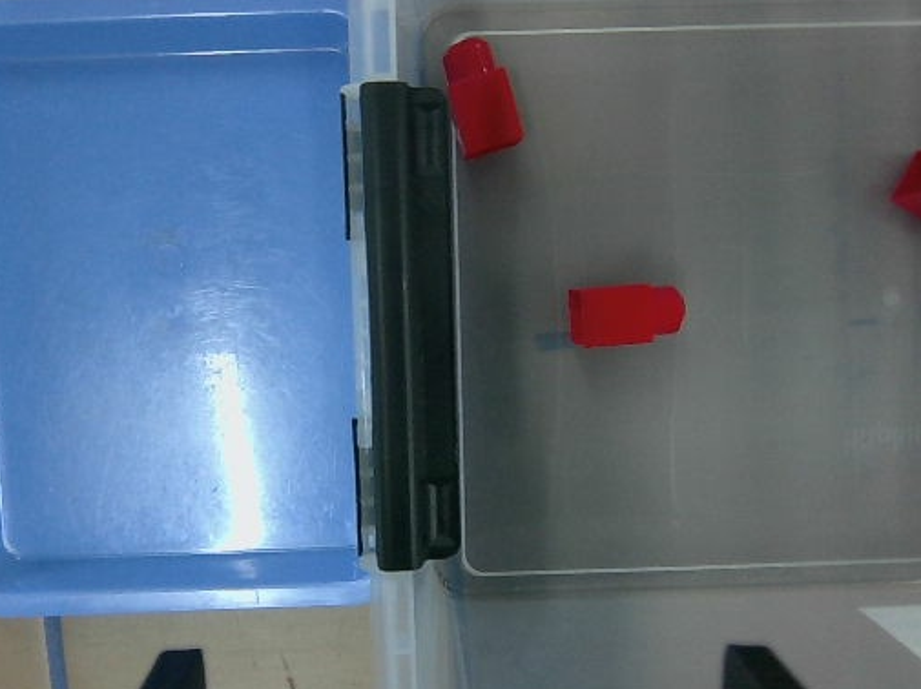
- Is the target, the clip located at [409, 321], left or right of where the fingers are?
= left
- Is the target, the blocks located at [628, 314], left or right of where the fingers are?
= right
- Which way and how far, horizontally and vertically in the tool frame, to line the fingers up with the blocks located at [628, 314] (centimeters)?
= right: 10.6, then up: 4.7
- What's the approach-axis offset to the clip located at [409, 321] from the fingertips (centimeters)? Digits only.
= 15.5
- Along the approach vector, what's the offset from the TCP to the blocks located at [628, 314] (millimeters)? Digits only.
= 292
